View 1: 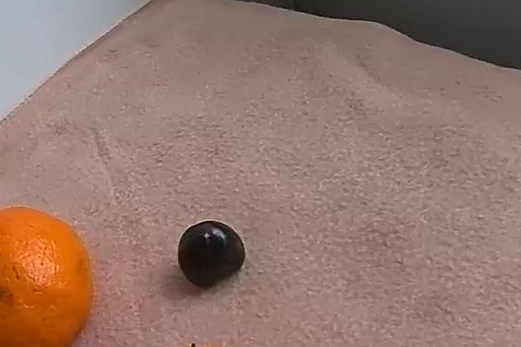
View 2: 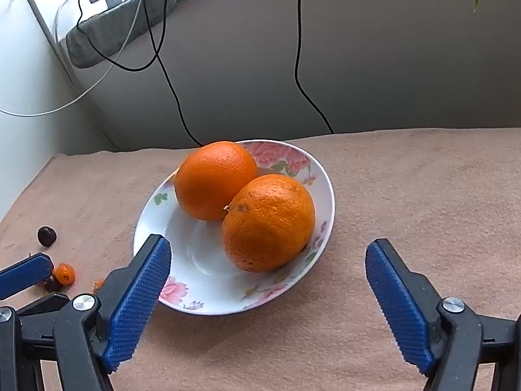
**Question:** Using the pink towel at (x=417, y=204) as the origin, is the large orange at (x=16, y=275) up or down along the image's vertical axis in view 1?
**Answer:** down

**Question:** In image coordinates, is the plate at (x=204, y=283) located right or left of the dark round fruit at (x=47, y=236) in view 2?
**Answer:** right

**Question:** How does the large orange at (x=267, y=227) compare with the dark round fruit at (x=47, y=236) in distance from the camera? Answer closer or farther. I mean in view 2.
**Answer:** closer

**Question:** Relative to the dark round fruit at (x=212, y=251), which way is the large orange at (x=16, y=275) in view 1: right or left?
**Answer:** left

